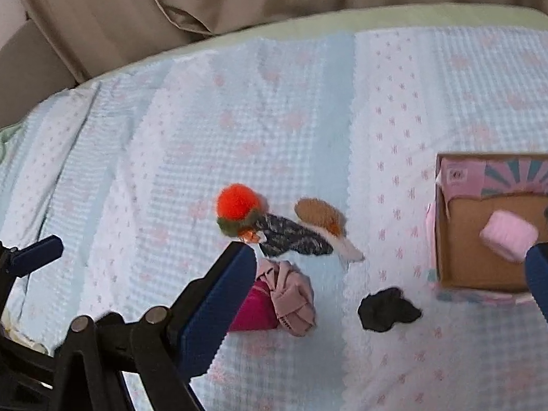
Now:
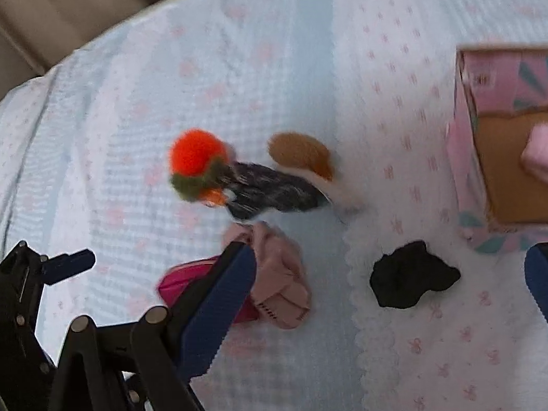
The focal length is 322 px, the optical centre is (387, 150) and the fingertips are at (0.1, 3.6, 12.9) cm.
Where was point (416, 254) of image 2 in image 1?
[392, 296]
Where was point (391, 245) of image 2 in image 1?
[376, 288]
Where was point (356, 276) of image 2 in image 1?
[348, 306]
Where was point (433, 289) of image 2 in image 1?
[401, 321]
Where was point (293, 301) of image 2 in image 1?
[303, 318]
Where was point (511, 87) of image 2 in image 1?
[479, 180]
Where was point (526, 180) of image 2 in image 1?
[482, 251]
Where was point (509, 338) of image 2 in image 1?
[452, 363]
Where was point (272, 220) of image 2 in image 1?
[293, 260]
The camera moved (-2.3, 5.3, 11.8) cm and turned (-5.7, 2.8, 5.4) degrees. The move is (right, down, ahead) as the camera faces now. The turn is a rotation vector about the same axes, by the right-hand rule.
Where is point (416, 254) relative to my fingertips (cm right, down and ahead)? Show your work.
Match in image 1: (392, 296)
Lens distortion: small
Without the rotation = (392, 296) rotated by (5.7, -2.8, -5.4) degrees = (388, 259)
Shift in x = 388 - 416 = -28 px
Pixels from centre = 388 - 387 = 1 px
Depth = (focal length * move right - pixels from centre * move ahead) / shift = (322 * (-2.3) - 1 * 11.8) / (-28) = (-740.6 - 11.8) / (-28) = -752.4 / (-28) = 26.9 cm
Right of the camera: about 2.5 cm
Down from the camera: about 9.0 cm
From the fingertips = (right, down, depth) - fingertips = (2.5, 9.0, 26.9) - (0.1, 3.6, 12.9) = (2.4, 5.4, 14.0) cm
Between the fingers? no
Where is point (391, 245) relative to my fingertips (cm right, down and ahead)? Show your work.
Match in image 1: (376, 288)
Lens distortion: small
Without the rotation = (376, 288) rotated by (5.7, -2.8, -5.4) degrees = (372, 253)
Shift in x = 372 - 391 = -19 px
Pixels from centre = 372 - 387 = -15 px
Depth = (focal length * move right - pixels from centre * move ahead) / shift = (322 * (-2.3) - (-15) * 11.8) / (-19) = (-740.6 - (-177)) / (-19) = -563.6 / (-19) = 29.7 cm
Right of the camera: about 0.4 cm
Down from the camera: about 9.0 cm
From the fingertips = (right, down, depth) - fingertips = (0.4, 9.0, 29.7) - (0.1, 3.6, 12.9) = (0.3, 5.4, 16.8) cm
Between the fingers? no
